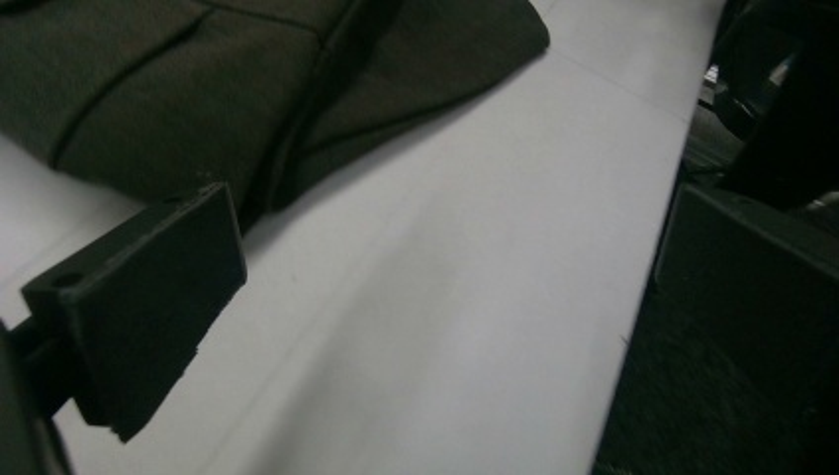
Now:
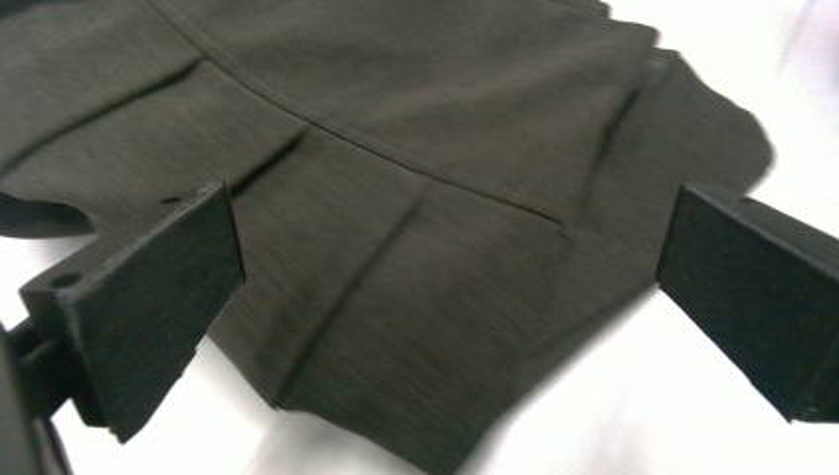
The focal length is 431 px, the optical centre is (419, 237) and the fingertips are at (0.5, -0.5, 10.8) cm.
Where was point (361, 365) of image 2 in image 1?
[131, 132]
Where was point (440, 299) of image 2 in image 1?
[206, 82]
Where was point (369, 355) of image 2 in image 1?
[140, 125]
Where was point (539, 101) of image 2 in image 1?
out of view
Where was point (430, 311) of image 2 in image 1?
[195, 89]
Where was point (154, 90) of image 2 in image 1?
out of view
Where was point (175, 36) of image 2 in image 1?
out of view
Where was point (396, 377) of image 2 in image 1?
[164, 139]
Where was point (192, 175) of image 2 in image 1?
out of view
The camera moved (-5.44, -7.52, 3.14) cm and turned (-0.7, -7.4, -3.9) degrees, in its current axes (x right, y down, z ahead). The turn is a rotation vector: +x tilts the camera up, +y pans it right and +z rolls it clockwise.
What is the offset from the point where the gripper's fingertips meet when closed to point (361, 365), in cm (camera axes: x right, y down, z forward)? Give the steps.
Same point in image 1: (131, 132)
Lens distortion: small
Without the rotation = (131, 132) rotated by (0.7, 7.4, 3.9) degrees = (212, 118)
Disparity in y = 118 - 365 = -247 px
Pixels from centre = 118 - 237 = -119 px
Depth = (focal length * move down - pixels from centre * move ahead) / disparity = (431 * (-7.52) - (-119) * 3.14) / (-247) = (-3241.12 - (-373.66)) / (-247) = -2867.46 / (-247) = 11.6 cm
Right of the camera = (x - centre x) * depth / focal length = (361 - 419) * 11.6 / 431 = -1.6 cm
Down from the camera = (y - centre y) * depth / focal length = (365 - 237) * 11.6 / 431 = 3.4 cm
Offset = (right, down, depth) - fingertips = (-1.6, 3.4, 11.6) - (0.5, -0.5, 10.8) = (-2.1, 3.9, 0.8) cm
Between the fingers? no
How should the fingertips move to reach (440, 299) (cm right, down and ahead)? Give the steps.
Same point in image 1: (206, 82)
Lens distortion: small
Without the rotation = (206, 82) rotated by (0.7, 7.4, 3.9) degrees = (281, 72)
Disparity in y = 72 - 299 = -227 px
Pixels from centre = 72 - 237 = -165 px
Depth = (focal length * move down - pixels from centre * move ahead) / disparity = (431 * (-7.52) - (-165) * 3.14) / (-227) = (-3241.12 - (-518.1)) / (-227) = -2723.02 / (-227) = 12.0 cm
Right of the camera = (x - centre x) * depth / focal length = (440 - 419) * 12.0 / 431 = 0.6 cm
Down from the camera = (y - centre y) * depth / focal length = (299 - 237) * 12.0 / 431 = 1.7 cm
Offset = (right, down, depth) - fingertips = (0.6, 1.7, 12.0) - (0.5, -0.5, 10.8) = (0.1, 2.2, 1.2) cm
Between the fingers? no
